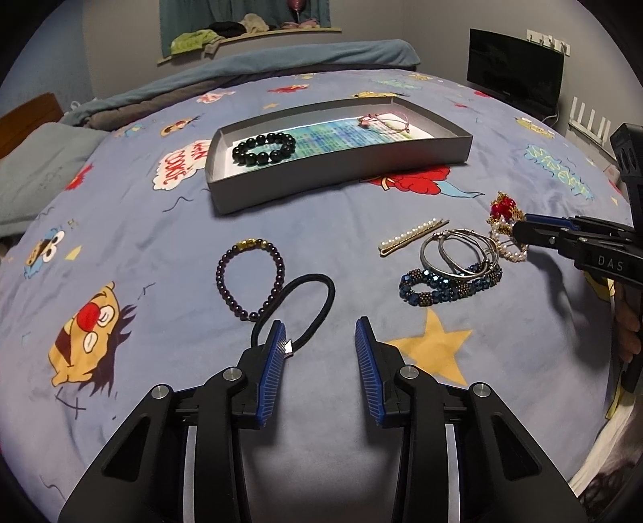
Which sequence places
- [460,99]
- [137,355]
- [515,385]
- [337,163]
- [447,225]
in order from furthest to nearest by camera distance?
[460,99] > [337,163] > [447,225] > [137,355] > [515,385]

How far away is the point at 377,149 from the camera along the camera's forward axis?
0.21 m

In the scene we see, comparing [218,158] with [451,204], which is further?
[218,158]

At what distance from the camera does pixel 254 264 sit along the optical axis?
0.562ft

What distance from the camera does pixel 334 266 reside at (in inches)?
6.45

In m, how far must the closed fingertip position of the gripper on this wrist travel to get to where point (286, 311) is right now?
0.03

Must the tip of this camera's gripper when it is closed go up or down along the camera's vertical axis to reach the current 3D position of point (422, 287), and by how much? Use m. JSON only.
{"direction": "up", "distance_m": 0.021}

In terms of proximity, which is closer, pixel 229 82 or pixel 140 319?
pixel 140 319

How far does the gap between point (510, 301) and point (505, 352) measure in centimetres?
3.7

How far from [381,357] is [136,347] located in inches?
6.02

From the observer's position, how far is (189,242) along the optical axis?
19.2 cm

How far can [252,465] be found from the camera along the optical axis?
0.281 ft

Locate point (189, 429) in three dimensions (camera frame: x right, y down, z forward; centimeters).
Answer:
(-6.9, 8.5, 9.4)

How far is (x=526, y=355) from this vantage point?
0.345 ft

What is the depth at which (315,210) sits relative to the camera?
20.4 centimetres

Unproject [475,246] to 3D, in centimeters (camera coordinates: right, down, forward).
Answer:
(11.5, -1.5, 16.1)

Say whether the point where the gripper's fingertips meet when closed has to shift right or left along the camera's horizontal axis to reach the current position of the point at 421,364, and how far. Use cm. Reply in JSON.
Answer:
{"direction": "right", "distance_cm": 5.2}

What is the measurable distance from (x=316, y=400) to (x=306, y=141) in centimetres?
30.4

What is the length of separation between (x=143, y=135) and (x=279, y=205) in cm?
61.8

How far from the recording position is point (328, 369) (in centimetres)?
11.8

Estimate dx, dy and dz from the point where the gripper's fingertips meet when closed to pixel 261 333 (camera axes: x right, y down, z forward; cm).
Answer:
(-3.4, 0.4, 0.3)

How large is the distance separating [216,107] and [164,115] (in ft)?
0.84

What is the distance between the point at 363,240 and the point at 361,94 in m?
0.51

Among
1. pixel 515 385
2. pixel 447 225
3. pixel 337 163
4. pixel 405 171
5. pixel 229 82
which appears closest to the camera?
pixel 515 385

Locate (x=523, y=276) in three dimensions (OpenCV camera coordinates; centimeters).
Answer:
(14.8, 0.8, 13.7)

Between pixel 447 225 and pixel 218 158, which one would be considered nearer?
pixel 447 225

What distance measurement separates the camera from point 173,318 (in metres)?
0.14
